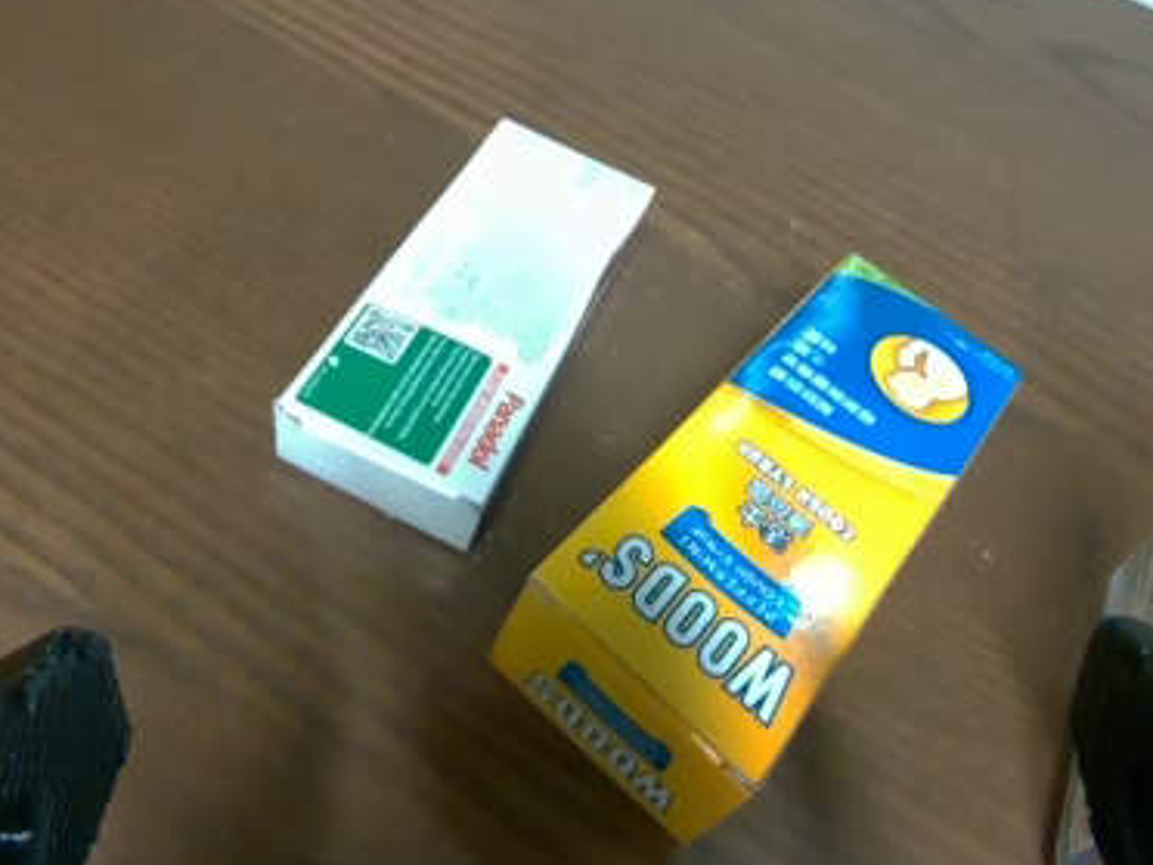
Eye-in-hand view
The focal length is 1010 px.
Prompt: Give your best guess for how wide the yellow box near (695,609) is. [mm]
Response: 54

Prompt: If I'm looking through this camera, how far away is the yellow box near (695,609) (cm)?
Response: 20

